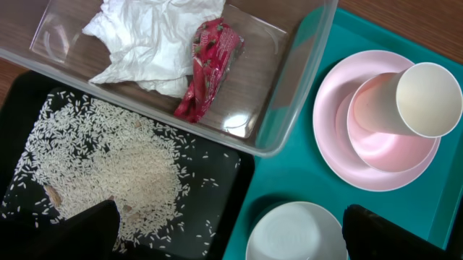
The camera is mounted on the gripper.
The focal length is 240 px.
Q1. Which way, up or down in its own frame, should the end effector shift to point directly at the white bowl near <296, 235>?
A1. down

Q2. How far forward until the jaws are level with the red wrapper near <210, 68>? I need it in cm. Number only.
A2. 18.0

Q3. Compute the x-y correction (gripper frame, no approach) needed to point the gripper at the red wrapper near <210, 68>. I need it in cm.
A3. left 2.2; up 2.2

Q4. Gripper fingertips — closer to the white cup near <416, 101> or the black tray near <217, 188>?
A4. black tray

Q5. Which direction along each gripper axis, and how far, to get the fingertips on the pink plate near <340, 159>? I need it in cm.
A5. right 14.4; down 9.9; forward 19.3

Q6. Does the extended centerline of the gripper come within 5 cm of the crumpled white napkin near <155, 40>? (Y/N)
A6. N

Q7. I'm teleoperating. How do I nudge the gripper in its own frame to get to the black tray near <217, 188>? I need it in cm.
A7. left 1.9; down 12.7; forward 16.7

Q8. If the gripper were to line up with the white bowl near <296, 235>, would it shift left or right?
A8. right

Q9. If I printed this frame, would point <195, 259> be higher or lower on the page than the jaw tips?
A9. lower

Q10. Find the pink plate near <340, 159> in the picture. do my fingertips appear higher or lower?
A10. lower

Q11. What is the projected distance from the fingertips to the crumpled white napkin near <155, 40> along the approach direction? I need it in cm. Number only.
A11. 20.8

